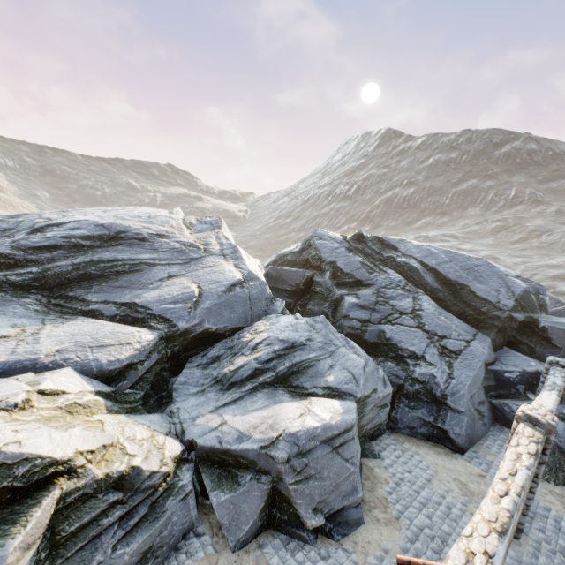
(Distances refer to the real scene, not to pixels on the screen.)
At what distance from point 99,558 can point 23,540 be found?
179 cm

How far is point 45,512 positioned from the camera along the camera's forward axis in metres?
4.17

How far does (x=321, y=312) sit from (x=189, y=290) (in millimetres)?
6990

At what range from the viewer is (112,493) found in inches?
207

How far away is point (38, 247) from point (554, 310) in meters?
28.1

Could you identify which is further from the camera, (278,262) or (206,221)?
(278,262)

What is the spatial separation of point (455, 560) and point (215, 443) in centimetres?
501

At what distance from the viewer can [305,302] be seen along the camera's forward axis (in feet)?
54.3

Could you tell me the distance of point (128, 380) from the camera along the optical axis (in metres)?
7.82

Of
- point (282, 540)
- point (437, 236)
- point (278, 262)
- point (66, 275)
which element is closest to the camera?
point (282, 540)

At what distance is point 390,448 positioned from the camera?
384 inches

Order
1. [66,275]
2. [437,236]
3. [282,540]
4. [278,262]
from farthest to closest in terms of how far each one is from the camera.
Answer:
[437,236], [278,262], [66,275], [282,540]

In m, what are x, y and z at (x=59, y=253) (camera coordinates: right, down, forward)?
(-9.22, -1.19, 11.69)

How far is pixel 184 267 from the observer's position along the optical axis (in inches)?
495

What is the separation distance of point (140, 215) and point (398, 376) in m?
15.0

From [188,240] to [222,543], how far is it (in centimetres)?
1182

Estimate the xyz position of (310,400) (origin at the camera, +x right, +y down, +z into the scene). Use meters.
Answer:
(0.81, 3.43, 8.23)

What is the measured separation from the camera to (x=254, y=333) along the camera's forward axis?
36.1ft

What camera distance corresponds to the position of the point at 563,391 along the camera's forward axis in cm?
1073

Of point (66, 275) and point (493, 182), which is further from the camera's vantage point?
point (493, 182)

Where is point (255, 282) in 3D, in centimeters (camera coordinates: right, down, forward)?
(-121, -2, 1270)

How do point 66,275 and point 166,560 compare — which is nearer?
point 166,560

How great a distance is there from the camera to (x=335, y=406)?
7785 millimetres
